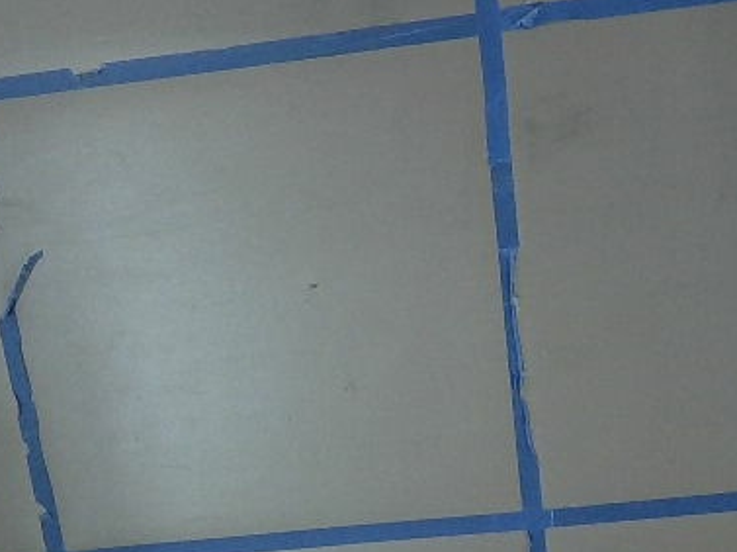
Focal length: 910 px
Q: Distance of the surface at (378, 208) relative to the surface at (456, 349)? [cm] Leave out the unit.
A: 7.7
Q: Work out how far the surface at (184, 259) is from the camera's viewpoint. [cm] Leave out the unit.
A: 43.2
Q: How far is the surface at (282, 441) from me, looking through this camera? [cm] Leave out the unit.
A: 45.1
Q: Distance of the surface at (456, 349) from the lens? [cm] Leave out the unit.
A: 43.4
